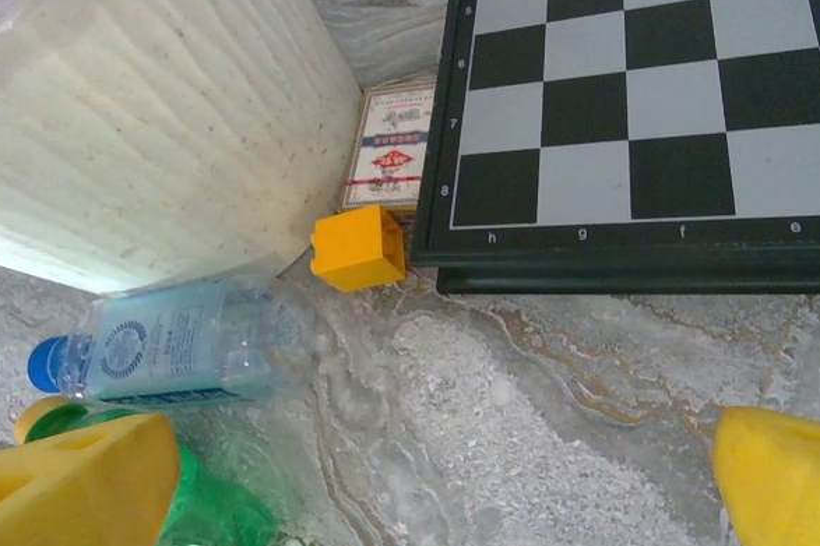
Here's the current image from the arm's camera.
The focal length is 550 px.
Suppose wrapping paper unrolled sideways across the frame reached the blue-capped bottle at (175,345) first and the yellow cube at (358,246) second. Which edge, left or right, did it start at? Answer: Left
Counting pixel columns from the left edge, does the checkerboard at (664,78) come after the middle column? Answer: Yes
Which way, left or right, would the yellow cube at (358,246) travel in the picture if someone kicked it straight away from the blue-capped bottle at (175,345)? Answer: Right
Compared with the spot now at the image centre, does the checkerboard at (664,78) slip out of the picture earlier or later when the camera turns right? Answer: Later
